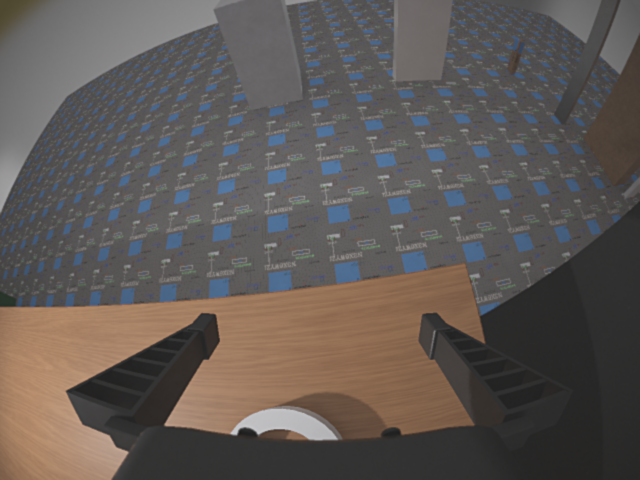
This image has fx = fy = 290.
Weighing pixel [368, 221] against pixel [184, 176] for camera distance, the nearer is pixel [368, 221].
The camera is separated from pixel [349, 205] by 1.4 metres.
Pixel [387, 148] is at a depth of 1.6 metres.
Straight-line distance, pixel [184, 176] to pixel [349, 205]: 1.1 metres.
Comparing how far pixel [585, 325] and pixel [266, 373] are from the camera, the nearer is pixel [266, 373].
The distance between the camera and pixel [437, 86] comes out to 1.8 metres.
